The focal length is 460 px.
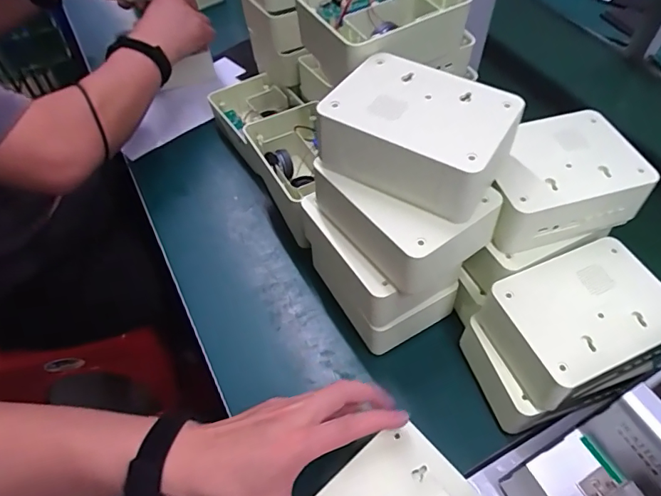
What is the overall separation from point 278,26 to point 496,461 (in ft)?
1.82

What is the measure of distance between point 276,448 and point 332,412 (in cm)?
5.2

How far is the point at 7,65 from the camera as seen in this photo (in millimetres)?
819

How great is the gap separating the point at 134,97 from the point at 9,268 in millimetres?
300

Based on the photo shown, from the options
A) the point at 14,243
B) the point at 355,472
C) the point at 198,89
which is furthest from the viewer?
the point at 198,89

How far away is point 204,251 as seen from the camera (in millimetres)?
556

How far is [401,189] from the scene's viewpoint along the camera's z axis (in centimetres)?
36.6

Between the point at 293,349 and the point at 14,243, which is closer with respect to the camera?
the point at 293,349

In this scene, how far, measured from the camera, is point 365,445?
0.37m

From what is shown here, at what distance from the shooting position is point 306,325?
1.618 ft

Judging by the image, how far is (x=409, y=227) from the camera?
0.35 m

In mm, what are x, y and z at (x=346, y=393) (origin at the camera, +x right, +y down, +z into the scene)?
(14, 118, 371)

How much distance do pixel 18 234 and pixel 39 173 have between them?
224 mm

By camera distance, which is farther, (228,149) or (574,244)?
(228,149)

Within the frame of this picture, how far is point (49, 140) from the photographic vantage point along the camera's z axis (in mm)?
476

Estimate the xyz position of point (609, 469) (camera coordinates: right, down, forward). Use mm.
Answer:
(199, 159, 312)

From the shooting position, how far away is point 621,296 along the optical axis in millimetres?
367

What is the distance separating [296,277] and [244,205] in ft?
0.43

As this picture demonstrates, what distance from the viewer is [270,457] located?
32.8 cm

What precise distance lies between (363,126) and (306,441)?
0.772 feet

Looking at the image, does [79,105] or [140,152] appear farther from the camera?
[140,152]

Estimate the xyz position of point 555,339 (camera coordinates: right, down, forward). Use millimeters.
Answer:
(179, 73, 351)

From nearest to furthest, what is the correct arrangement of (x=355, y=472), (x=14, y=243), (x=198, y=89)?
(x=355, y=472), (x=14, y=243), (x=198, y=89)
